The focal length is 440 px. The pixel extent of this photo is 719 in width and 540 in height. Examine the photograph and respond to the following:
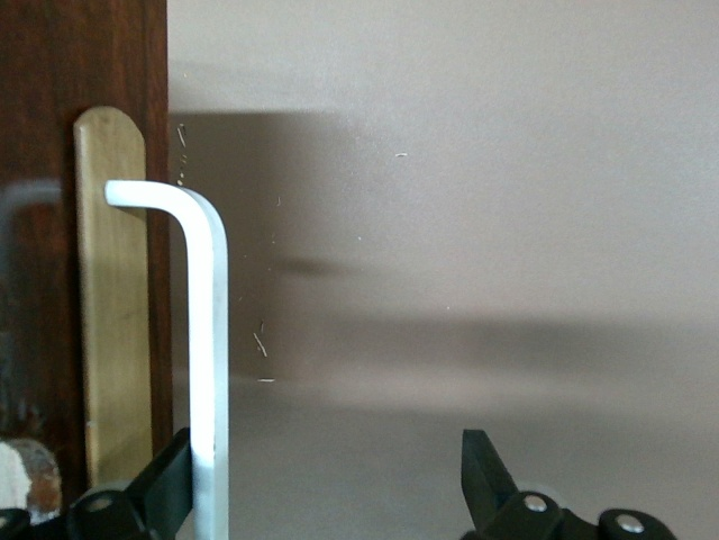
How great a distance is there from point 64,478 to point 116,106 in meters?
0.115

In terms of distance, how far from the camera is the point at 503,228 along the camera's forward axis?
0.836 ft

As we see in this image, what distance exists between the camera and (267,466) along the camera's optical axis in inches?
11.58

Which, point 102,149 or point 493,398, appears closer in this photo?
point 102,149

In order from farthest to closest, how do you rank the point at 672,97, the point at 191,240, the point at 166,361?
the point at 672,97 > the point at 166,361 > the point at 191,240

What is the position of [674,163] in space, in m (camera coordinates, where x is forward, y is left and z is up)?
(0.239, -0.173, 0.062)

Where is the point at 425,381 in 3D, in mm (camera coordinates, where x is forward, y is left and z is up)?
(273, -39, -67)

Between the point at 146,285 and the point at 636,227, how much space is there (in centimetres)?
25.1

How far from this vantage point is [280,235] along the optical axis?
0.273 meters

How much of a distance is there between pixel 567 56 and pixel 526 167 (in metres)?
0.063

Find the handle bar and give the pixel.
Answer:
(207, 339)

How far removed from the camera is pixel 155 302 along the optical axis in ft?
0.515

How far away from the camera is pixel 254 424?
0.956 feet

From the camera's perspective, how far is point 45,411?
0.123m

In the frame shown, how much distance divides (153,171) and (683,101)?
10.52 inches

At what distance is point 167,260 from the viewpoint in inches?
6.34

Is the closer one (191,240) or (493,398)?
(191,240)

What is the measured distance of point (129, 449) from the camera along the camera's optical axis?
0.144m
